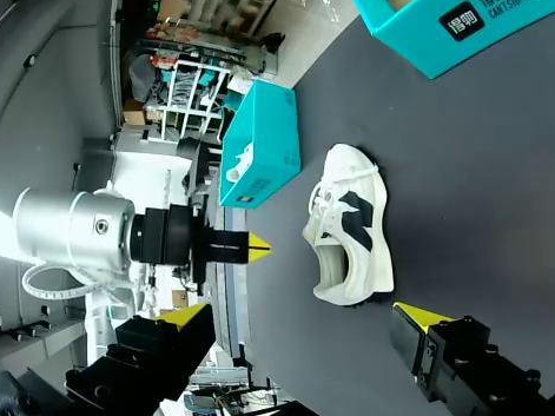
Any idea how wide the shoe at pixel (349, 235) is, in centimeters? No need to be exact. 13 cm.
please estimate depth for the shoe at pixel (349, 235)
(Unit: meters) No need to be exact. 0.36 m.
